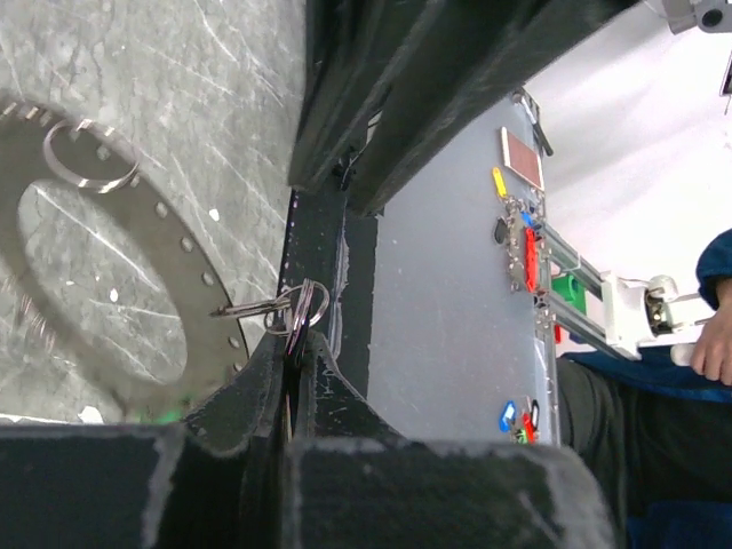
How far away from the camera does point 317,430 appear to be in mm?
73

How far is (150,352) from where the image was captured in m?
0.328

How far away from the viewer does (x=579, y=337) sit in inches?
37.03

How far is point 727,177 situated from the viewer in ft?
5.223

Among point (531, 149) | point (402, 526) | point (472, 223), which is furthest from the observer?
point (531, 149)

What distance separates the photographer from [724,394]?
0.960 m

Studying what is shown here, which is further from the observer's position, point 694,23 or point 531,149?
point 531,149

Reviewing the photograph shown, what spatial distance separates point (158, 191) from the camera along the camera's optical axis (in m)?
0.356

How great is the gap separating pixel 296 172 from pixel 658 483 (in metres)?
1.090

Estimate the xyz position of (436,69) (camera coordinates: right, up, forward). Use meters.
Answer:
(0.018, 0.053, 0.129)

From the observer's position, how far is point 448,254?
25.44 inches

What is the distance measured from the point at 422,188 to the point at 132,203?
0.379 m

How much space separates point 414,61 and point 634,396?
1.119 metres

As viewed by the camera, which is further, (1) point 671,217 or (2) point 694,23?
(1) point 671,217

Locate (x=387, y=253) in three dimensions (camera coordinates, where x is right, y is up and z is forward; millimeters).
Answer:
(22, 23, 547)

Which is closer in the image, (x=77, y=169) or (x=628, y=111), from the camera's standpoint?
(x=77, y=169)

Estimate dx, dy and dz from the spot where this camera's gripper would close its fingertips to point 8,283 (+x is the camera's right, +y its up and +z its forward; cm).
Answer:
(-19.0, 1.3, 12.2)

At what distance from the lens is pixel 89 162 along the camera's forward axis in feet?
1.051

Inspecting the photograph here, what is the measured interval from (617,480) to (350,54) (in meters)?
1.097

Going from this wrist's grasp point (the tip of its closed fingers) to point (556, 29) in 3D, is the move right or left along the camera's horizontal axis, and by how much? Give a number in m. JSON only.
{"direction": "right", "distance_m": 0.062}

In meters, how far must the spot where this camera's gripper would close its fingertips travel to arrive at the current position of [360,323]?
0.345

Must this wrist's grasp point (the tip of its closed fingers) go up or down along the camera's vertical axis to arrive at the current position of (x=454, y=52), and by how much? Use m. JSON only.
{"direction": "up", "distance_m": 0.074}

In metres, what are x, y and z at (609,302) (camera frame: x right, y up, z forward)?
(0.475, -0.055, 1.013)

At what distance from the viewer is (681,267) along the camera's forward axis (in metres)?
2.067

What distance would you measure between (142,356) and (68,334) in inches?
1.98

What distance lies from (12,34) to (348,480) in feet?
1.270

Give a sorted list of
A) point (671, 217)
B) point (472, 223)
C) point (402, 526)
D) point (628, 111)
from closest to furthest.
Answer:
point (402, 526) < point (472, 223) < point (628, 111) < point (671, 217)
